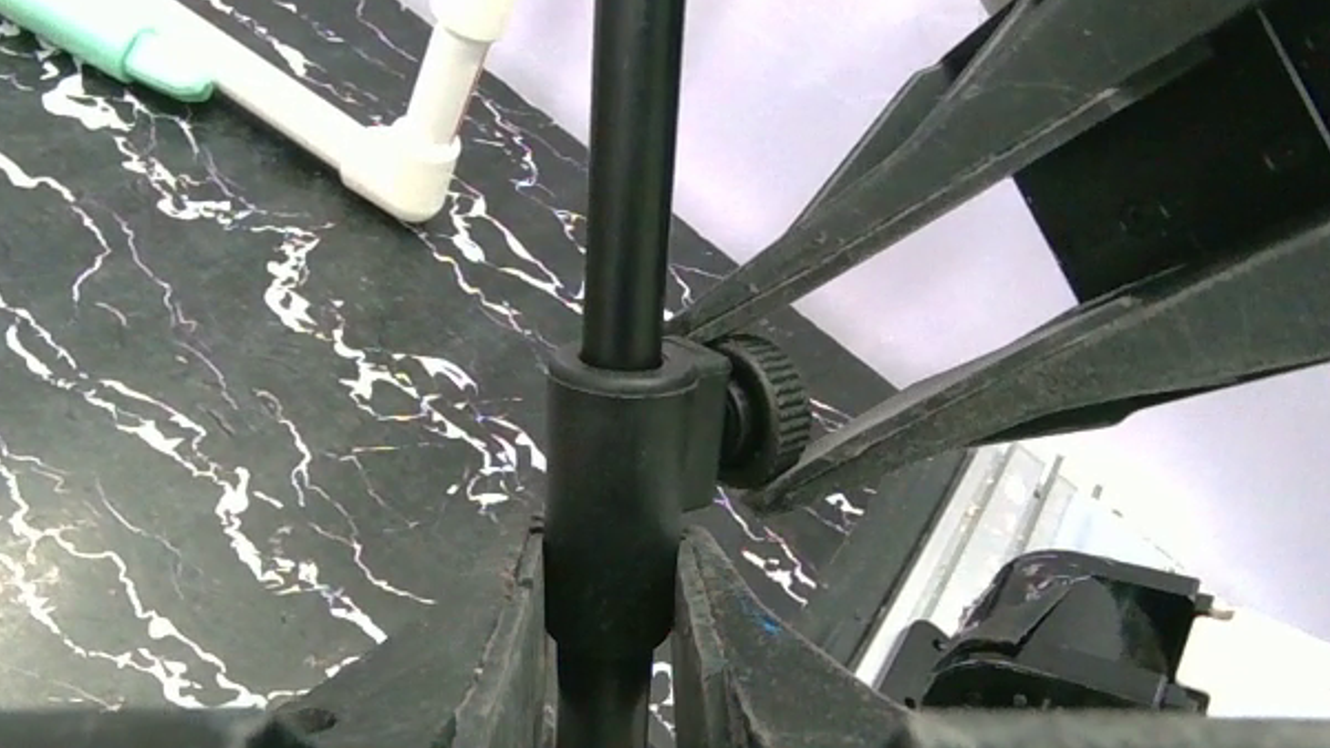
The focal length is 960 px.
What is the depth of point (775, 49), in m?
0.537
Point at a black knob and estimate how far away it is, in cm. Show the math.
Location: (769, 399)
Edge pixels: (758, 338), (768, 481)
Span in the image = sqrt((768 - 758)^2 + (481 - 338)^2) = 143 px
Physical span ≈ 2.0 cm
Depth = focal length * physical span / span in the image = 960 * 2.0 / 143 = 13.4 cm
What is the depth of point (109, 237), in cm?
41.2
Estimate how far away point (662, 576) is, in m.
0.126
